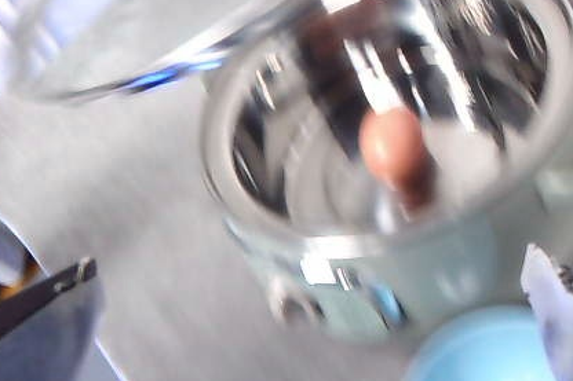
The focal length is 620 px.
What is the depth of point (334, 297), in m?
0.339
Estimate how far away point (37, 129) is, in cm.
73.1
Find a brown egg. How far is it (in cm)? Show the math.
Position in the image: (390, 136)
Endpoints: (383, 111), (404, 194)
Apparent size = √((404 − 383)² + (194 − 111)²) = 86 px
Actual size ≈ 5.8 cm
Distance from the camera = focal length × actual size ÷ apparent size = 620 × 5.8 ÷ 86 = 41.8 cm
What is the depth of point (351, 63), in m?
0.449
